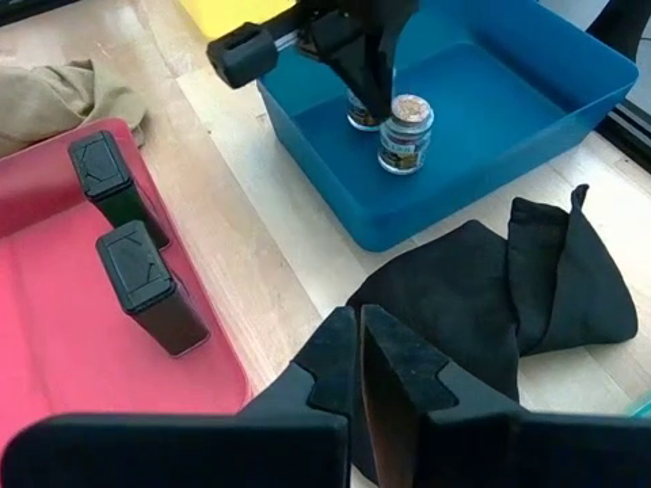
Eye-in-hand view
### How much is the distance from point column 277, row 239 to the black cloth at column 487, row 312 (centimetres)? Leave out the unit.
16.7

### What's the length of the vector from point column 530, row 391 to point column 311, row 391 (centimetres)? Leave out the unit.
26.8

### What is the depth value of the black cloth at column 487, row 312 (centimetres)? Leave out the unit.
25.4

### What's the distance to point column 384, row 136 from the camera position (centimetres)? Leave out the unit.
35.0

